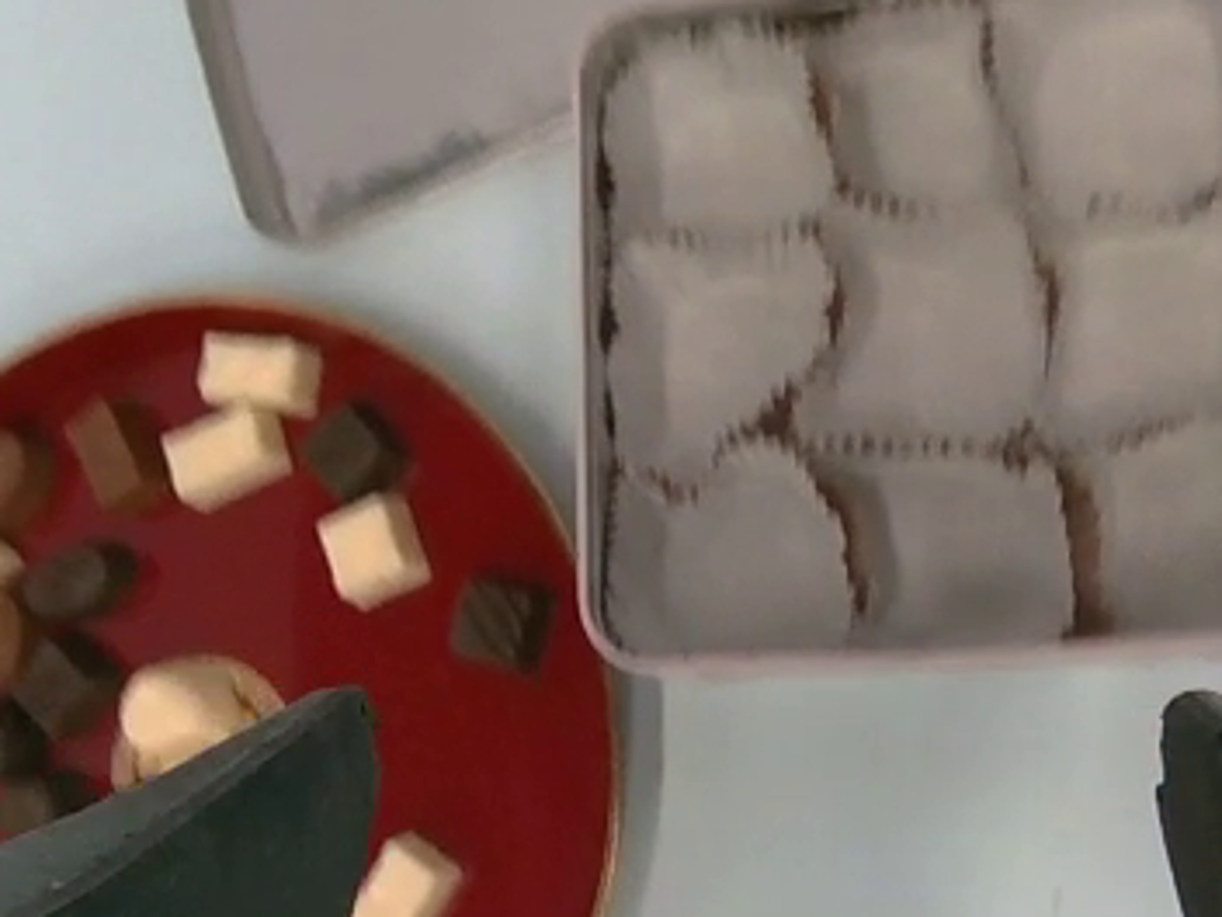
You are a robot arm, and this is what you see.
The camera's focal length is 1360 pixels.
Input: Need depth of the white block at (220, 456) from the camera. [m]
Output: 0.43 m
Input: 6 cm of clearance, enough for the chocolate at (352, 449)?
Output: yes
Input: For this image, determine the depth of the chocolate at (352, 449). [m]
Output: 0.42 m
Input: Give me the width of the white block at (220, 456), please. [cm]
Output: 3 cm
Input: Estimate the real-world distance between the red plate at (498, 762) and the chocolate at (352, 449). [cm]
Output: 11 cm
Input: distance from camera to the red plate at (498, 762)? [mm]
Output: 410 mm
